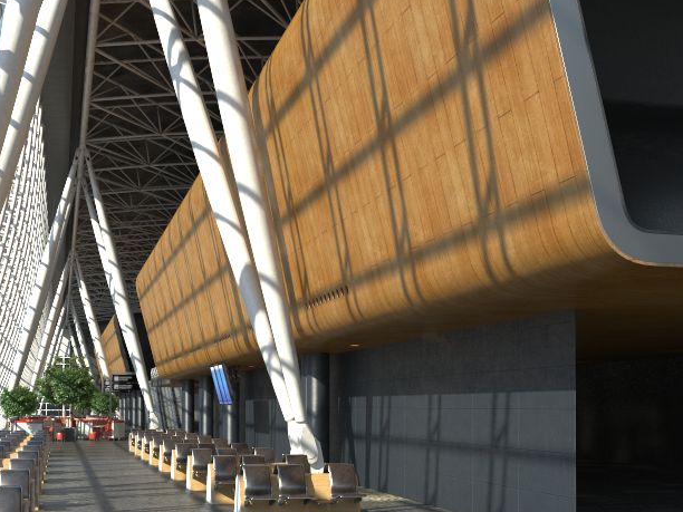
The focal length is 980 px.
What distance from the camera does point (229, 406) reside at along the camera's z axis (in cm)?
3428

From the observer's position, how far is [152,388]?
204 ft

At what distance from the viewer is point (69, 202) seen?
5458cm

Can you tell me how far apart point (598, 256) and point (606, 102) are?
7.61m

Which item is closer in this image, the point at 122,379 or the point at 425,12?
the point at 425,12

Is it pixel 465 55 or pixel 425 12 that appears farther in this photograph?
pixel 425 12

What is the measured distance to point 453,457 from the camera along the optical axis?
16311mm

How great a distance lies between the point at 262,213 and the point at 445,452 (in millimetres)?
5737

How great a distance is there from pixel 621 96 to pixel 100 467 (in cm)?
1810

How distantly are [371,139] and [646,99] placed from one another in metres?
5.10

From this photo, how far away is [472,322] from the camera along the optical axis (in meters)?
15.0

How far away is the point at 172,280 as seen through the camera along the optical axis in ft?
115

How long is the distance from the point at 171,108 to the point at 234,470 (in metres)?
38.0

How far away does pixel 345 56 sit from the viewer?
14.1 m

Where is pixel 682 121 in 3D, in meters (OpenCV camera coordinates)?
(5.75, -2.24, 17.24)

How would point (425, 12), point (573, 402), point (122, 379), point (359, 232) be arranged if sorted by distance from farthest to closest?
1. point (122, 379)
2. point (359, 232)
3. point (573, 402)
4. point (425, 12)

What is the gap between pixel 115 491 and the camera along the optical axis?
19.9 metres

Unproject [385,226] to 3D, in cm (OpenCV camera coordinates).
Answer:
(61, -39, 1389)

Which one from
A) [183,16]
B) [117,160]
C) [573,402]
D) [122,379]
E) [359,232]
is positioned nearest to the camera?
[573,402]

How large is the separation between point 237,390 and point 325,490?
1982 centimetres

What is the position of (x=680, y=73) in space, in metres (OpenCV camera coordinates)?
(5.40, -2.87, 16.40)

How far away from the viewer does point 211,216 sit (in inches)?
1009

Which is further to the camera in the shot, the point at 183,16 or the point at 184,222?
the point at 183,16
